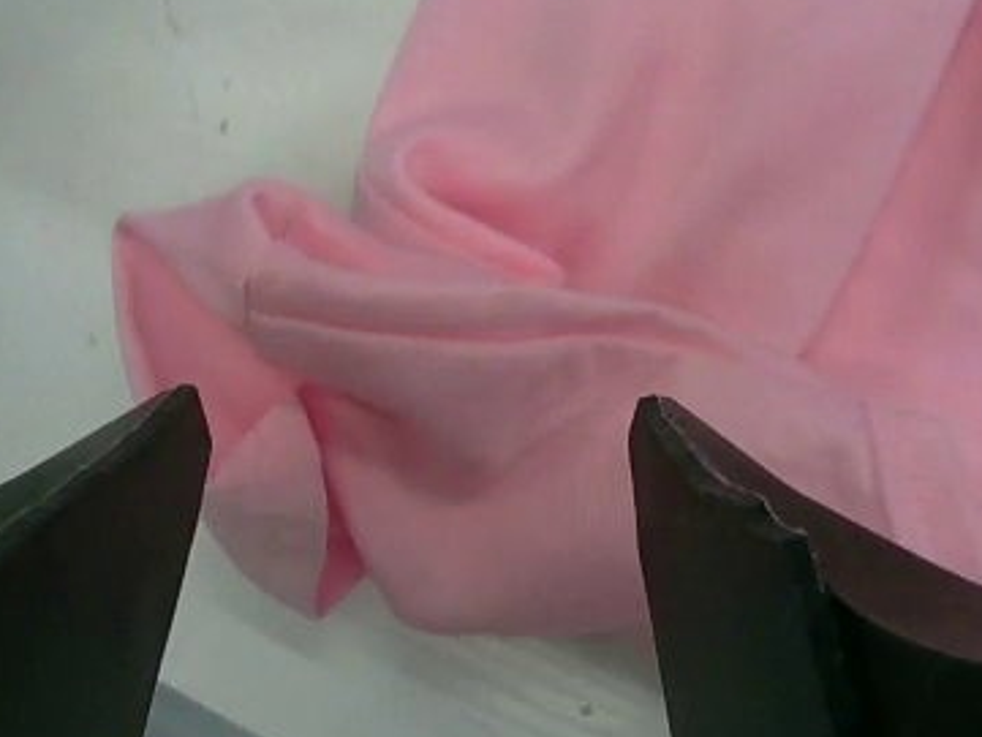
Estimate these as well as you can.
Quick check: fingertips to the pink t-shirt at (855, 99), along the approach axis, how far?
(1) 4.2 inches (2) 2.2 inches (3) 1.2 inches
(1)
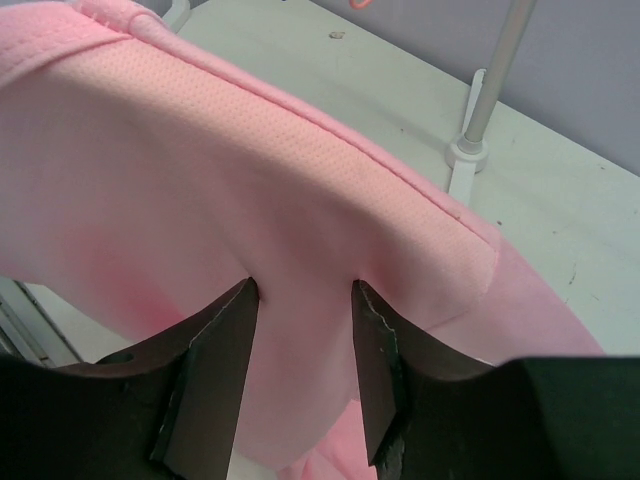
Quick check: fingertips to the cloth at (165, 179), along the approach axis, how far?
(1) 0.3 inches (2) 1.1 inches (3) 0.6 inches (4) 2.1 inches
(2)
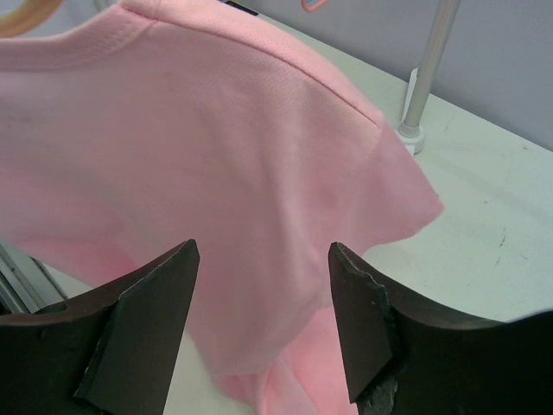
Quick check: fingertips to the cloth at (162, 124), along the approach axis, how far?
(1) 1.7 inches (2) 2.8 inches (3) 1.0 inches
(2)
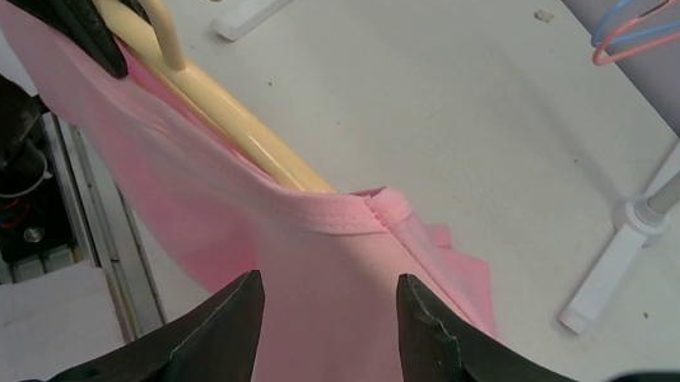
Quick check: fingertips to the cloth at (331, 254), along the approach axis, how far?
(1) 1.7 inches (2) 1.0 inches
(2)
